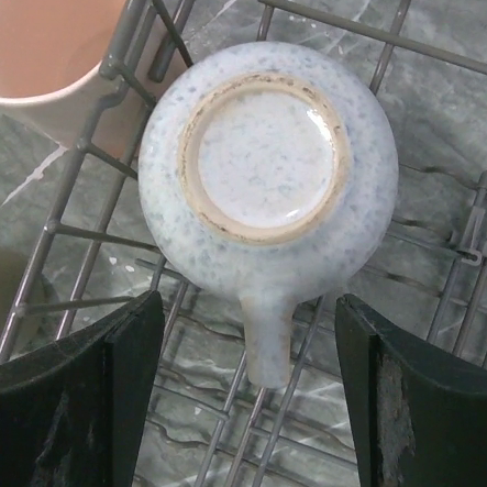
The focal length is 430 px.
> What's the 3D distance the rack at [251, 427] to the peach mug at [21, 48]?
Approx. 21.8 cm.
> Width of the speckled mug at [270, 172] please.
Approx. 8.8 cm.
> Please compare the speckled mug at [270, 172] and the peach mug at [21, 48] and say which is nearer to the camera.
The speckled mug.
